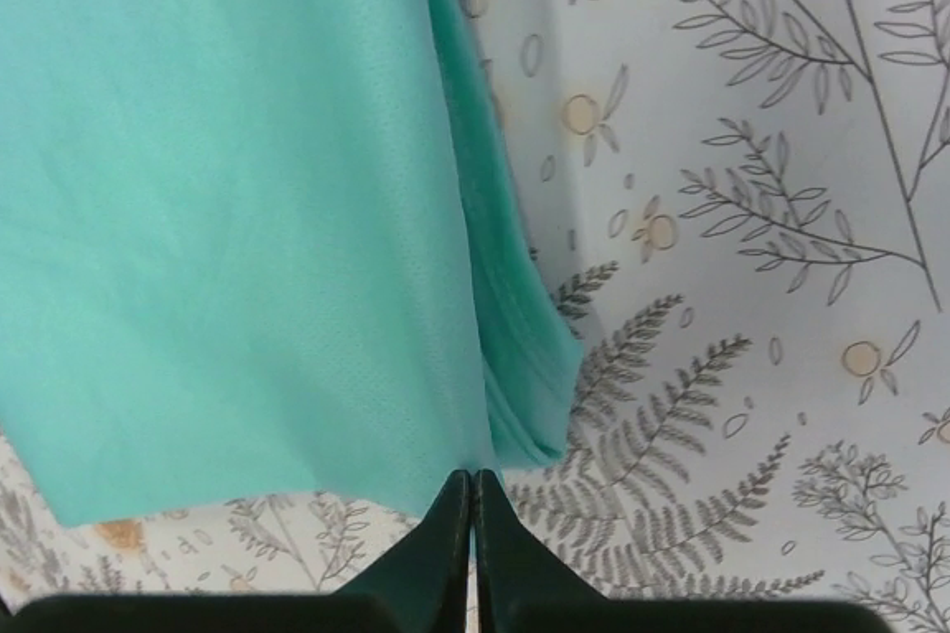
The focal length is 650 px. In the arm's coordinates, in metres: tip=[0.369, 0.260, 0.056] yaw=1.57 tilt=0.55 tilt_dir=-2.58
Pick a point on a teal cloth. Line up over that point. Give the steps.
Teal cloth: pixel (244, 277)
Where the gripper would land: (517, 414)
Offset right in the picture ≈ -0.082 m
Offset up in the picture ≈ 0.034 m
Picture right, in the arm's axes = (cos(yaw), sin(yaw)) = (cos(1.57), sin(1.57)) = (0.001, 1.000)
Picture up, in the arm's axes = (-sin(yaw), cos(yaw)) = (-1.000, 0.001)
Move = offset right × picture right + offset up × picture up = -0.082 × (0.001, 1.000) + 0.034 × (-1.000, 0.001) = (-0.034, -0.082) m
New position = tip + move = (0.369, 0.260) + (-0.034, -0.082) = (0.335, 0.178) m
Length of the move = √((-0.034)² + (-0.082)²) = 0.089 m
Lined up to begin with (within 0.02 m)? 0.089 ≥ 0.02, so no
